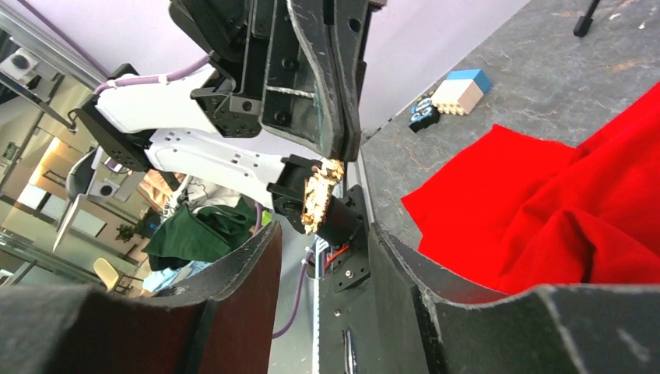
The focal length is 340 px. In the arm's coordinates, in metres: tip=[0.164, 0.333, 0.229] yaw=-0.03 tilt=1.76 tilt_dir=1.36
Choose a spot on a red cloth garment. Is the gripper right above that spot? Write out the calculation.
Red cloth garment: at (535, 212)
Where the gripper would land: (324, 226)
Offset right in the picture ~ 0.072 m
Offset up in the picture ~ 0.113 m
Picture right, in the arm's axes = (cos(yaw), sin(yaw)) = (cos(-0.03), sin(-0.03)) = (1.000, -0.030)
Picture up, in the arm's axes = (-sin(yaw), cos(yaw)) = (0.030, 1.000)
Move = offset right * picture right + offset up * picture up = 0.072 * (1.000, -0.030) + 0.113 * (0.030, 1.000) = (0.075, 0.111) m
Target = tip + move = (0.164, 0.333) + (0.075, 0.111) = (0.239, 0.444) m
Distance to move = sqrt(0.075**2 + 0.111**2) = 0.134 m
Lined up (within 0.02 m)? 0.134 >= 0.02, so no
